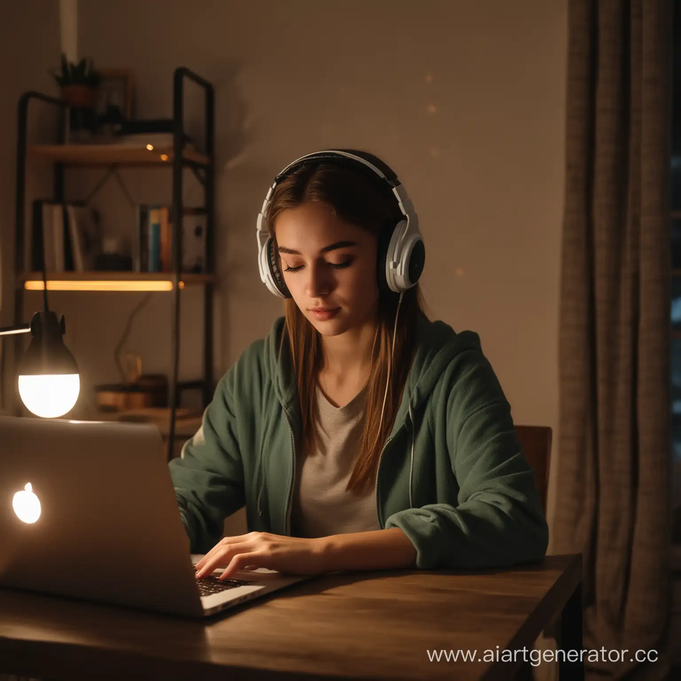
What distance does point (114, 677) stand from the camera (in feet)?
2.55

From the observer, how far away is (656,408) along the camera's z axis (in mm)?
2523

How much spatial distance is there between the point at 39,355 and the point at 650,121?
2014mm

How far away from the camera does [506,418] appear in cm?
128

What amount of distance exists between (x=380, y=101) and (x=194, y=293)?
94 cm

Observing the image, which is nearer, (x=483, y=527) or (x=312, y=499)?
(x=483, y=527)

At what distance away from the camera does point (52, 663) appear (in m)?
0.80

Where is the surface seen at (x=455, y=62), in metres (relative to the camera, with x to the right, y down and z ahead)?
(0.38, -0.91, 2.87)

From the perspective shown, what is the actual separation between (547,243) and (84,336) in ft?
5.60

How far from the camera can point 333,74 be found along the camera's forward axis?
2994 millimetres

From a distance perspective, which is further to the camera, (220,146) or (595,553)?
(220,146)

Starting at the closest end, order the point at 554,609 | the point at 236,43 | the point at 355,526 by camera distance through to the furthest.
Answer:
the point at 554,609 < the point at 355,526 < the point at 236,43

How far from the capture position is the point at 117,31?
318 centimetres

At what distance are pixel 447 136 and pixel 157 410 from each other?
52.7 inches

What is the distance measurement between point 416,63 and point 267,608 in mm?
2358

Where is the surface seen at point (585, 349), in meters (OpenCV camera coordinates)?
(0.73, 0.03, 2.61)

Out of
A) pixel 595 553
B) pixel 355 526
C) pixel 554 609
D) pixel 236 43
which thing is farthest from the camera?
pixel 236 43

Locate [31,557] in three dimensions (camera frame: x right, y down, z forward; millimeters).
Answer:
(-336, 237, 954)

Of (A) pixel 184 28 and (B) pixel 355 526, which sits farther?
(A) pixel 184 28

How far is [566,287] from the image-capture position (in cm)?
263

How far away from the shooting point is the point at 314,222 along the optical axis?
133cm

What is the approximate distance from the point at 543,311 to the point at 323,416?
1531 millimetres

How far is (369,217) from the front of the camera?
54.5 inches
